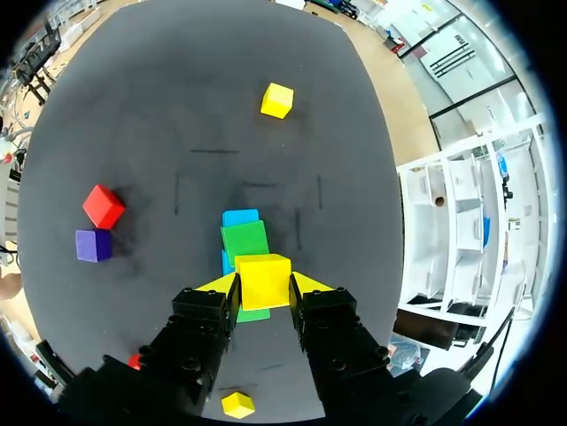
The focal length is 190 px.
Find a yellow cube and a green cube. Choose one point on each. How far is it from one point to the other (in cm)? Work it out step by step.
Yellow cube: pixel (278, 97), depth ~ 19.0 cm
Green cube: pixel (244, 239), depth ~ 13.0 cm
Difference across the image ~ 15.1 cm
Depth difference = 19.0 - 13.0 = 6.0 cm
Distance = sqrt(difference across the image**2 + depth difference**2) = sqrt(15.1**2 + 6.0**2) = 16.2 cm
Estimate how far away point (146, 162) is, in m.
0.164
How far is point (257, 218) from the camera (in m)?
0.163
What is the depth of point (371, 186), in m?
0.254
